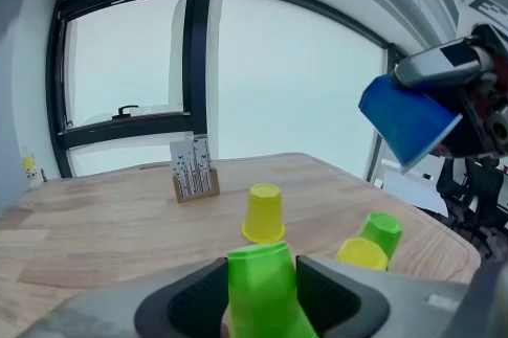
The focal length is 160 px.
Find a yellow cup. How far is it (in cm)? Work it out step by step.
Location: (264, 226)
Edge pixels: (246, 213), (281, 213)
Apparent span = 281 − 246 = 35 px
Physical span ≈ 5.3 cm
Depth = focal length × physical span ÷ apparent span = 160 × 5.3 ÷ 35 = 24.2 cm
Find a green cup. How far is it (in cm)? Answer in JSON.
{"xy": [270, 276], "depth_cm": 9.0}
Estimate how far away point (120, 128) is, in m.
0.69
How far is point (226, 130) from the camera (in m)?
0.95
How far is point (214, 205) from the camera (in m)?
0.33
